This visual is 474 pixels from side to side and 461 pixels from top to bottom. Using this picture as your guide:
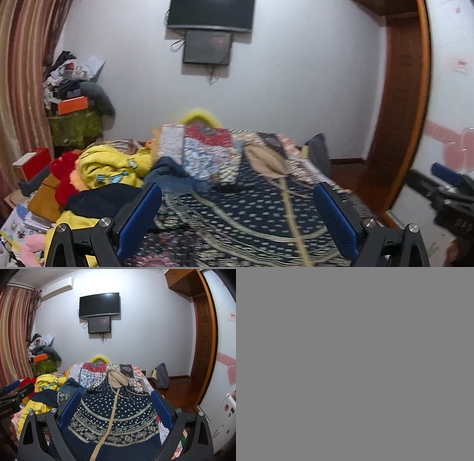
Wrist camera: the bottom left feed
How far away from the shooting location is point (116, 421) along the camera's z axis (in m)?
0.349

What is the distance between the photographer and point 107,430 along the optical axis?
298 millimetres

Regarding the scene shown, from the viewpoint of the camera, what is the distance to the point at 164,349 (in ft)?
5.229

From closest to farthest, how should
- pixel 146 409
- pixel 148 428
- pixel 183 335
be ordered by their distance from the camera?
pixel 148 428 < pixel 146 409 < pixel 183 335

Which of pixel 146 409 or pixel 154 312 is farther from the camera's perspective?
pixel 154 312

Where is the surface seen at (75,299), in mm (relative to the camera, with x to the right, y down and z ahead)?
(-791, -1329, 1295)

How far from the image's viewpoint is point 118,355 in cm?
166.1

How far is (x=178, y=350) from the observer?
1.582 metres

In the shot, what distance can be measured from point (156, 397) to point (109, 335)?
1.569 meters

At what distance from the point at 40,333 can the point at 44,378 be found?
1.726 meters

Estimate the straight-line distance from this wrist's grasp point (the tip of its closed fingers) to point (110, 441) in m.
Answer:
0.242

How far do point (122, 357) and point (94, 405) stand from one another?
4.272ft

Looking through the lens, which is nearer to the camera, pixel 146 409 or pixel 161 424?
pixel 161 424

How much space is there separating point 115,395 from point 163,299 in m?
1.954

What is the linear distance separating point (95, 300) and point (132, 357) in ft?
4.127

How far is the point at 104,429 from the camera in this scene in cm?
30.9

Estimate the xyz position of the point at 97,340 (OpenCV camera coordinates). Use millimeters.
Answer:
(-321, -475, 1578)

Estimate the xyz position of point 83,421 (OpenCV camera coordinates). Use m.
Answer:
(-0.144, 0.250, 0.345)

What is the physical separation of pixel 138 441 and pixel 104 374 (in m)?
0.676

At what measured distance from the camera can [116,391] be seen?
550 mm

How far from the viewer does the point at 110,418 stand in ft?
1.215

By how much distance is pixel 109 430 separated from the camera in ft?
0.965

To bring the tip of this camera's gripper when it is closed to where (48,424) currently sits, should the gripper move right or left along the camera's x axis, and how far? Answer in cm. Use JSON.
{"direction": "left", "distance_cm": 5.6}

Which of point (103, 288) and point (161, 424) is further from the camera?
point (103, 288)

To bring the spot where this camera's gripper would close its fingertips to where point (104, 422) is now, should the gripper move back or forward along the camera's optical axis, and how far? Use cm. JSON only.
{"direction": "forward", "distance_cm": 21.7}

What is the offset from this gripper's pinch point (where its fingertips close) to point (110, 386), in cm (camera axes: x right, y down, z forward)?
(-3.7, 10.0, 49.3)

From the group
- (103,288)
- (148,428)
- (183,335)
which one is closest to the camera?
(148,428)
